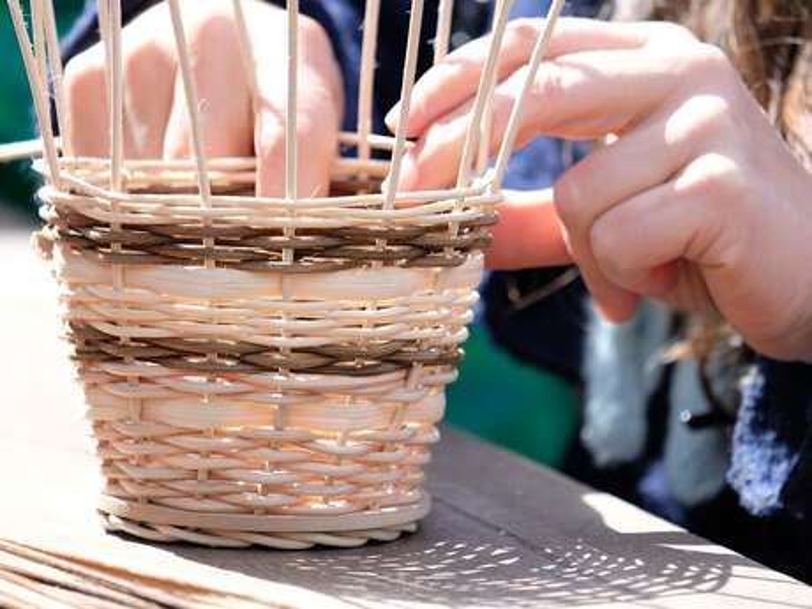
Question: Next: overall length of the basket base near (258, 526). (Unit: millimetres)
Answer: ~76 mm

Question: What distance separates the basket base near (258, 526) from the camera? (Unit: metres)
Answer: ~0.52 m

